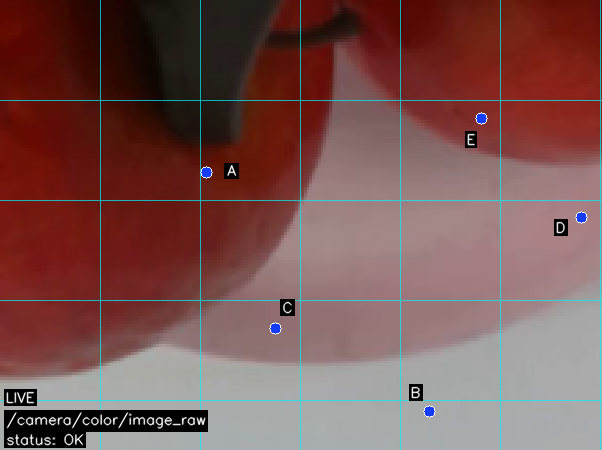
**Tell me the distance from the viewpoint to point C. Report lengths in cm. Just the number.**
23.0

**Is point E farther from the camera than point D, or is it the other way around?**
point D

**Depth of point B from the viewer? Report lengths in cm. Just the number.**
26.2

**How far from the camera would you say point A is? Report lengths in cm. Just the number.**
11.8

